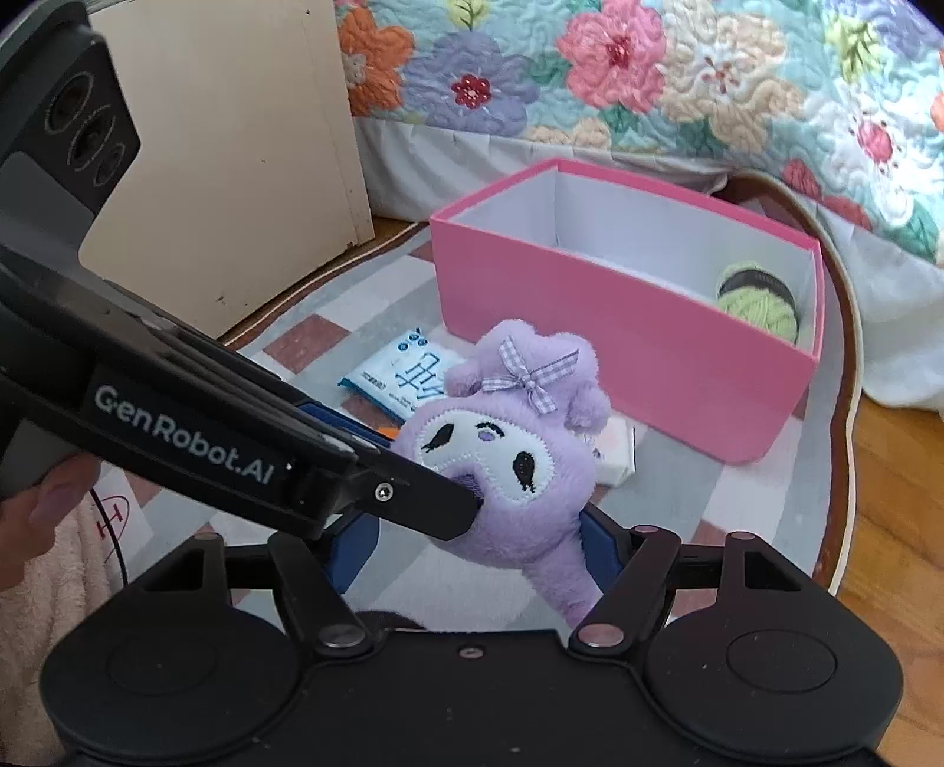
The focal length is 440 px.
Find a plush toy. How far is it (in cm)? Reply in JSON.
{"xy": [508, 455], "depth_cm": 14.4}
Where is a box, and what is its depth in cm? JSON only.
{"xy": [620, 331], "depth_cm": 26.5}
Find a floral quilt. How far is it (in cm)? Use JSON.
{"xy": [649, 77], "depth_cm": 33.0}
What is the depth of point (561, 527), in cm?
13.7
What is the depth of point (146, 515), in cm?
27.4
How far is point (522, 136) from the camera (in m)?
0.452
